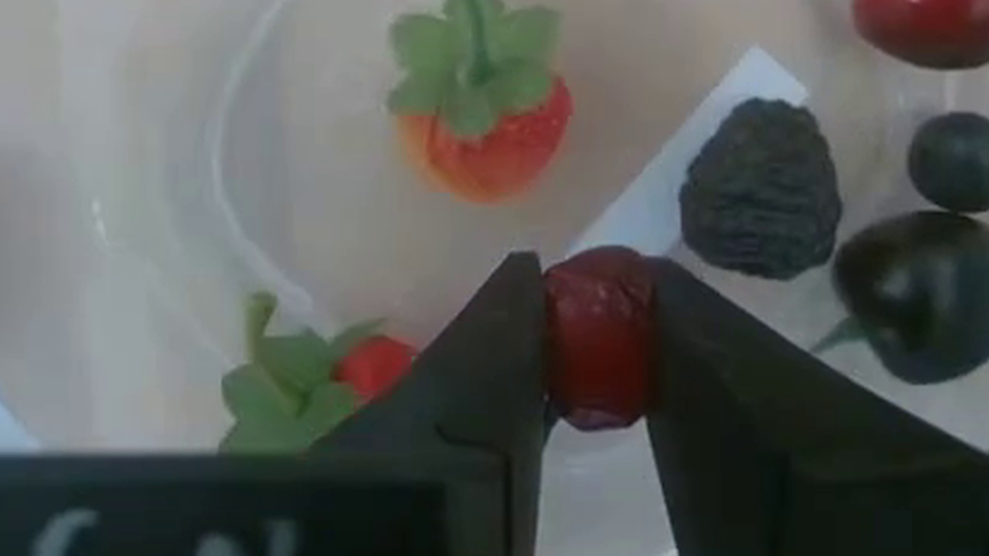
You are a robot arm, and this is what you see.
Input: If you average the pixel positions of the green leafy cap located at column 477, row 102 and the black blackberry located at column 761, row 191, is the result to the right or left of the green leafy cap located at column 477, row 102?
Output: right
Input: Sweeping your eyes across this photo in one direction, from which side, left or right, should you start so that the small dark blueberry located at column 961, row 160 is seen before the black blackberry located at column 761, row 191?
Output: right
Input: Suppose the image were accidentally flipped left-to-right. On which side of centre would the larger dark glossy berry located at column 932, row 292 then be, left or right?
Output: left
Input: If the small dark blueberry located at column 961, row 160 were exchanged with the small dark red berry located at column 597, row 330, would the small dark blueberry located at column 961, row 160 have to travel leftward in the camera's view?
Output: yes
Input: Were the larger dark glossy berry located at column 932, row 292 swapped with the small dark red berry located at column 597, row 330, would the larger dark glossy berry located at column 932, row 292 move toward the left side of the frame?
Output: yes
